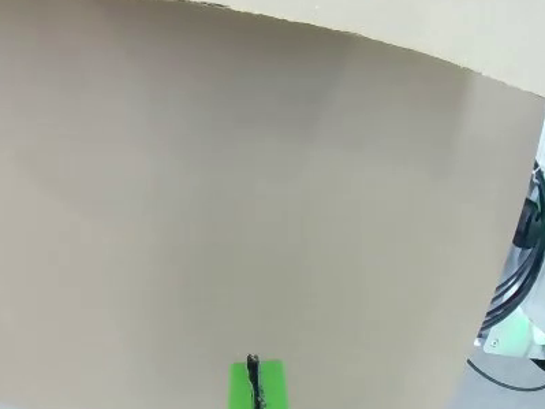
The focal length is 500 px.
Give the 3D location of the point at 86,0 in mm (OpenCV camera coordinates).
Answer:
(-128, -149, 318)

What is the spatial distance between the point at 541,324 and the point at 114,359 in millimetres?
475

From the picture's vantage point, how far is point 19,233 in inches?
14.12

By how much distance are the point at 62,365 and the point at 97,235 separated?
13.2 cm

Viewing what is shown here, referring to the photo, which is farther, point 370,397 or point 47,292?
point 370,397

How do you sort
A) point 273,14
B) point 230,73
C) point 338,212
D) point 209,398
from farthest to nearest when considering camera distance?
point 209,398 > point 338,212 > point 230,73 > point 273,14

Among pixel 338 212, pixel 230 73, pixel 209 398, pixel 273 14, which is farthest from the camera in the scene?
pixel 209 398

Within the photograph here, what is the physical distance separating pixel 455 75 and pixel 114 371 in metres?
0.369

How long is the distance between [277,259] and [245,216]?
0.138ft

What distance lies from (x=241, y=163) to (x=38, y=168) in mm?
154

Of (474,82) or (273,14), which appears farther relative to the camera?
(474,82)

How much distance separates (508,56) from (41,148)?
0.316 m

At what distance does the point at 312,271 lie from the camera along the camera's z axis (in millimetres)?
382

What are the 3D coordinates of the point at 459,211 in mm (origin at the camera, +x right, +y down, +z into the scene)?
(150, 3, 376)

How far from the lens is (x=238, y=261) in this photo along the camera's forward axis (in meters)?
0.376

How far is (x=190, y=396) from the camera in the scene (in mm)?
407

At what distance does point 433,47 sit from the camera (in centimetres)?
20.2

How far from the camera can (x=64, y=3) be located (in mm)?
317

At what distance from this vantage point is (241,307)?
1.267 ft

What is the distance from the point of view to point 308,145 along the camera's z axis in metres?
0.356

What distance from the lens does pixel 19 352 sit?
0.387m

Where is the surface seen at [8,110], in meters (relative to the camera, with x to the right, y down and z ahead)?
(-0.197, -0.075, 0.333)
